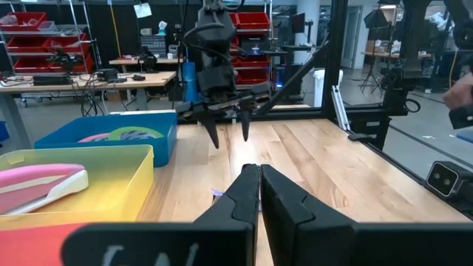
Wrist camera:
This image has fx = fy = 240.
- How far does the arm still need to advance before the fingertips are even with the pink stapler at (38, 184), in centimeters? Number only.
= 21.6
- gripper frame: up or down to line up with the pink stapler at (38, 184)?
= down
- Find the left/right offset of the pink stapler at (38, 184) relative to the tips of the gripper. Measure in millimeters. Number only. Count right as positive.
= -315
